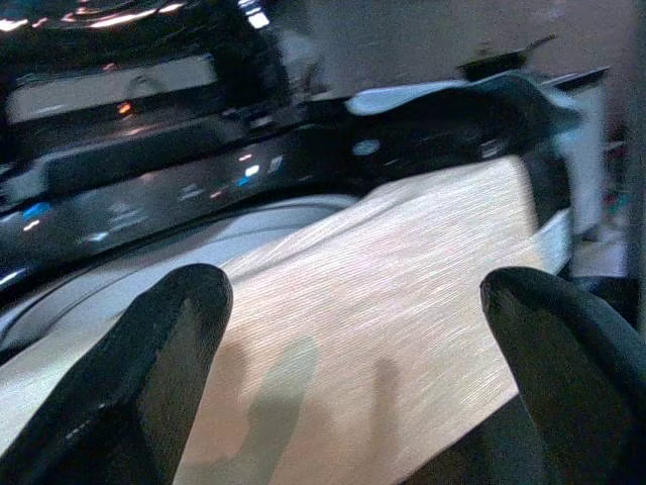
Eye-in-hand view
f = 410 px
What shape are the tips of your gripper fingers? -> Rounded
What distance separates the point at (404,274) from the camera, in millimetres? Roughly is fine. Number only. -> 206
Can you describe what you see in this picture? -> Between my two dark gripper fingers is a pale tan, flat surface, with shiny black equipment and a curved grey shape behind it in a blurry, dim scene.
